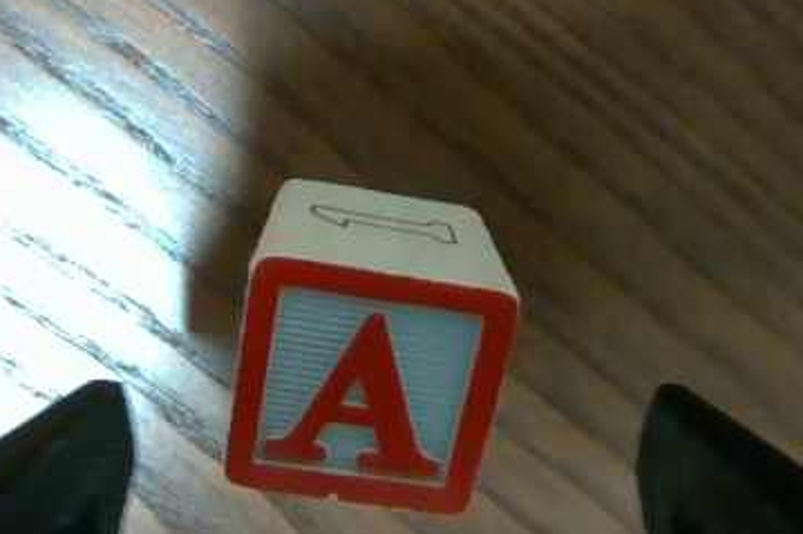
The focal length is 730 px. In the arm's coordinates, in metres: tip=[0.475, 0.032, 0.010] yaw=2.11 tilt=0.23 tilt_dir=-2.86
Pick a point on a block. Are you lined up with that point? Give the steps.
Block: pixel (381, 307)
Going straight down, the gripper lands at: (371, 421)
Gap right in the picture ≈ 0.000 m
Gap up in the picture ≈ 0.021 m
Picture right, in the arm's axes = (cos(yaw), sin(yaw)) = (cos(2.11), sin(2.11)) = (-0.513, 0.858)
Picture up, in the arm's axes = (-sin(yaw), cos(yaw)) = (-0.858, -0.513)
Move = gap right × picture right + gap up × picture up = 0.000 × (-0.513, 0.858) + 0.021 × (-0.858, -0.513) = (-0.018, -0.011) m
Target = tip + move = (0.475, 0.032) + (-0.018, -0.011) = (0.457, 0.021) m
Length of the move = √((-0.018)² + (-0.011)²) = 0.021 m
Lined up (within 0.02 m)? 0.021 ≥ 0.02, so no
